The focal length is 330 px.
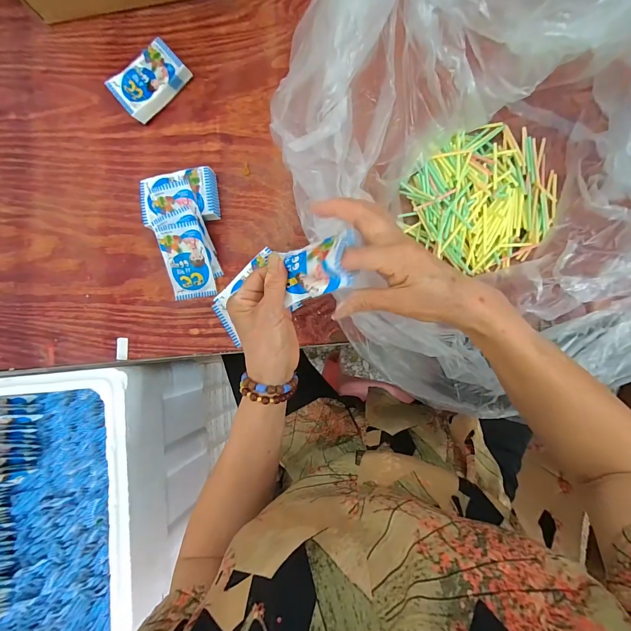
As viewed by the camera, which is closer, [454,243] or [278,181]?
[454,243]

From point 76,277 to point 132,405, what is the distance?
0.725 ft

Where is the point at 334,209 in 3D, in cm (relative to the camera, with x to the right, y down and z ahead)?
(1.6, -9.2, 28.1)

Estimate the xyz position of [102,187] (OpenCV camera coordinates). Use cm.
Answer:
(-33.2, -19.9, 50.7)

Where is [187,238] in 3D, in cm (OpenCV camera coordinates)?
(-17.5, -10.6, 44.5)

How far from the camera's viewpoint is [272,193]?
46.4 centimetres

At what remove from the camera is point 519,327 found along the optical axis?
27.9cm

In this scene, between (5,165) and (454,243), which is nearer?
(454,243)

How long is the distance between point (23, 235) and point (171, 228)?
11.29 inches

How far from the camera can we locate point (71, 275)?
507mm

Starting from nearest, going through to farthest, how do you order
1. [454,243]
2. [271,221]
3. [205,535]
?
[205,535] < [454,243] < [271,221]

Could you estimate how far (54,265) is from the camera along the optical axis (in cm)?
51.8

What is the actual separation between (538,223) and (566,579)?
1.182 feet

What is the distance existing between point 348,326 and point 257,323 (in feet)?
0.48

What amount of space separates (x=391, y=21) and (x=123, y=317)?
1.620ft

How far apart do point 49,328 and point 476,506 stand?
628 millimetres

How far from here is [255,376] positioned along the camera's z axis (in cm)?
31.2

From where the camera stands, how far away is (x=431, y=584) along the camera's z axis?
189 mm

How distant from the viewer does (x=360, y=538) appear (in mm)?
235

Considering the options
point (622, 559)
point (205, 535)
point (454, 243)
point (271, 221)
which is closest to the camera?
point (622, 559)

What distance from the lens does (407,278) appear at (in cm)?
26.5

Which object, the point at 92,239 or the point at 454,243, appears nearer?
the point at 454,243

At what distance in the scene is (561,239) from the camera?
0.36 meters
